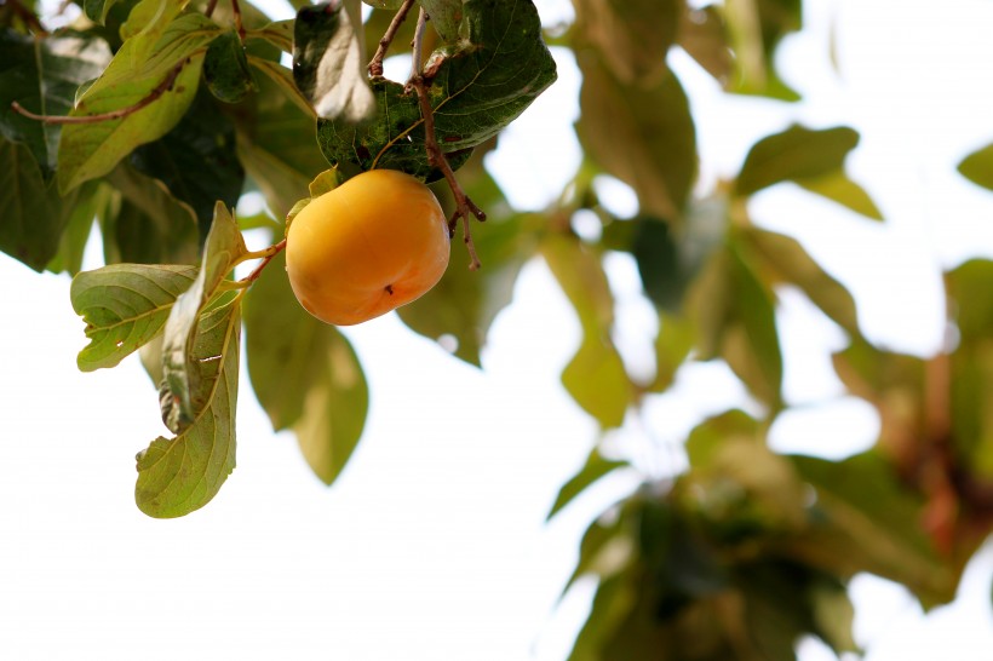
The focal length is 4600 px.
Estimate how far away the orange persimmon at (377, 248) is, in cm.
189.3
